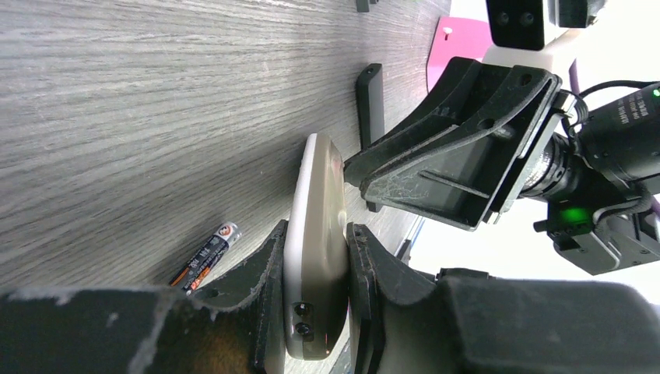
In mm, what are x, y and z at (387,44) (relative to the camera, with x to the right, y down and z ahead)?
(55, -139, 323)

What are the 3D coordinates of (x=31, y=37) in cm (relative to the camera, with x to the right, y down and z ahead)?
(-7.2, -3.6, 8.0)

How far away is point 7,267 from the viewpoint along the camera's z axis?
0.275ft

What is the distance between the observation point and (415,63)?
440 mm

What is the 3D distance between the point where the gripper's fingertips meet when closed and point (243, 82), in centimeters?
7.4

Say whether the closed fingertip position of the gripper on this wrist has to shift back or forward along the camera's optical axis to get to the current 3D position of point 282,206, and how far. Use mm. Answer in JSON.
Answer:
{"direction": "forward", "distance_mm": 51}

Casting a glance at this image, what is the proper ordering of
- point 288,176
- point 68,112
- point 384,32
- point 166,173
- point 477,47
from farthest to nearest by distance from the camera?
point 477,47, point 384,32, point 288,176, point 166,173, point 68,112

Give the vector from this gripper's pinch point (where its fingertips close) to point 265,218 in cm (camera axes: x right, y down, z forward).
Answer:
(-3.2, -0.1, 3.7)

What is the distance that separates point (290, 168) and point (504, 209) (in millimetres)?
138

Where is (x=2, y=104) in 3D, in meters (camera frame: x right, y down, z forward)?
(-0.076, -0.019, 0.078)

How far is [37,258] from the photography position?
0.09 m

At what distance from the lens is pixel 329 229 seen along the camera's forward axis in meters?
0.12

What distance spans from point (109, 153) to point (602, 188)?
0.33 meters

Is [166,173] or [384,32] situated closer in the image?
[166,173]

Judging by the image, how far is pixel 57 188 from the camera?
91 mm

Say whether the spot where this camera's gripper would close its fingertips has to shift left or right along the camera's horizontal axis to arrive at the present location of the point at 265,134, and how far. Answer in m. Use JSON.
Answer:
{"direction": "left", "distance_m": 0.030}

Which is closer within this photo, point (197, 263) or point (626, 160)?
point (197, 263)

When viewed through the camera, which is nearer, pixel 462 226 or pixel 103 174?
pixel 103 174

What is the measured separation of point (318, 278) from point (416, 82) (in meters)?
0.43

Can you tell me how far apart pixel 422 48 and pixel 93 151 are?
1.483 feet

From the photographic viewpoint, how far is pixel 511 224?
74.8 centimetres

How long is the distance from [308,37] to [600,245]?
0.27 metres

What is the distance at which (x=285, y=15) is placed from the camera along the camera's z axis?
169 mm

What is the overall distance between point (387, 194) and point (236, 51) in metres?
0.11

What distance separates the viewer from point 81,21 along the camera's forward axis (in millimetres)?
89

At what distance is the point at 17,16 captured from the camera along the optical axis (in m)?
0.08

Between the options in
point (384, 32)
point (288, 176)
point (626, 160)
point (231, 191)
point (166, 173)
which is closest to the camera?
point (166, 173)
